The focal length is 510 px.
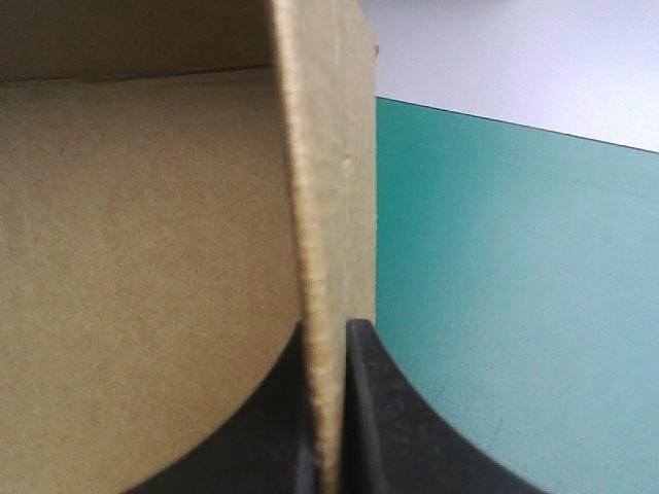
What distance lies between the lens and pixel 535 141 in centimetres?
52.5

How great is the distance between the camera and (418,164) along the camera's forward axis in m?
0.539

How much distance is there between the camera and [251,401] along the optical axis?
0.083 meters

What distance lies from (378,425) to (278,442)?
15 mm

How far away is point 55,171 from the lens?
0.220 metres

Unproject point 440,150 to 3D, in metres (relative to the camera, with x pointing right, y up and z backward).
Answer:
(0.119, 0.077, -0.543)

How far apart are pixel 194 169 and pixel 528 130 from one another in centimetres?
42.9

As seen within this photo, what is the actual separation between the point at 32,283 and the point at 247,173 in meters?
0.113

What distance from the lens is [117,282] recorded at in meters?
0.218

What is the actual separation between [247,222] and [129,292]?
6.2 centimetres

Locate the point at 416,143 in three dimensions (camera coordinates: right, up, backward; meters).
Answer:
(0.096, 0.087, -0.556)

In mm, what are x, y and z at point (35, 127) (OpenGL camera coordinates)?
(-126, 41, -221)

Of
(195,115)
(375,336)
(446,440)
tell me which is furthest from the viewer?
(195,115)

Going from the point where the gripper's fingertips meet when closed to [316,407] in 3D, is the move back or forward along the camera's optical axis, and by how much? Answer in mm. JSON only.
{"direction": "back", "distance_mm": 38}

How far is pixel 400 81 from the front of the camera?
0.618 metres

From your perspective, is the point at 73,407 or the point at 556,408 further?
the point at 556,408

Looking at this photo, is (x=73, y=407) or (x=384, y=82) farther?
(x=384, y=82)

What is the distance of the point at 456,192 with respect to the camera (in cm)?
50.9

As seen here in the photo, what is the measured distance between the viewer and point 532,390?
394 mm

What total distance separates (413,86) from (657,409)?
1.331 feet

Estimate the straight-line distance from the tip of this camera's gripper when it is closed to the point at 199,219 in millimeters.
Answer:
105

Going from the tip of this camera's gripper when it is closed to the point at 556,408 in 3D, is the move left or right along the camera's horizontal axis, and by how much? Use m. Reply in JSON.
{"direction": "right", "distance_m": 0.169}

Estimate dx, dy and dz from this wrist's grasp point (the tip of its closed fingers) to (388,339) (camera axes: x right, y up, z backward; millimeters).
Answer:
(51, -68, -316)

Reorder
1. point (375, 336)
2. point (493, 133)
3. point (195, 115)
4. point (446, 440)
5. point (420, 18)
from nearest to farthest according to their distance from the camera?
point (446, 440) → point (375, 336) → point (195, 115) → point (493, 133) → point (420, 18)

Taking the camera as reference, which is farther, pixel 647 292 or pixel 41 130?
pixel 647 292

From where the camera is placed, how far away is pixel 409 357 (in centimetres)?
42.6
